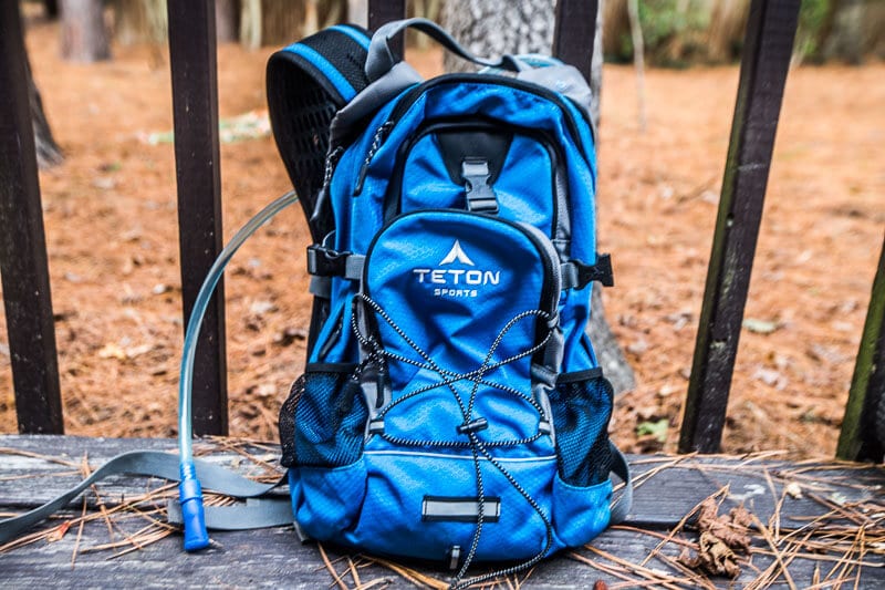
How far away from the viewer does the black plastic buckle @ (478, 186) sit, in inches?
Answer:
31.7
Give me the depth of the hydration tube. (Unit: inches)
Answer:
34.8
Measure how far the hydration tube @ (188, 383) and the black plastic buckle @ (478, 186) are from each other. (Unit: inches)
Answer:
12.7
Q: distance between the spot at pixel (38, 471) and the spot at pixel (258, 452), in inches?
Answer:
7.9
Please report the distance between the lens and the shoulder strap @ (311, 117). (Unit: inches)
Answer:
33.9
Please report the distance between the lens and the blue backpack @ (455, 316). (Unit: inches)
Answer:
31.5
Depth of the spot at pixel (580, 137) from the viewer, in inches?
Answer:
32.2
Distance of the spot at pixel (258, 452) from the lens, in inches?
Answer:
37.3
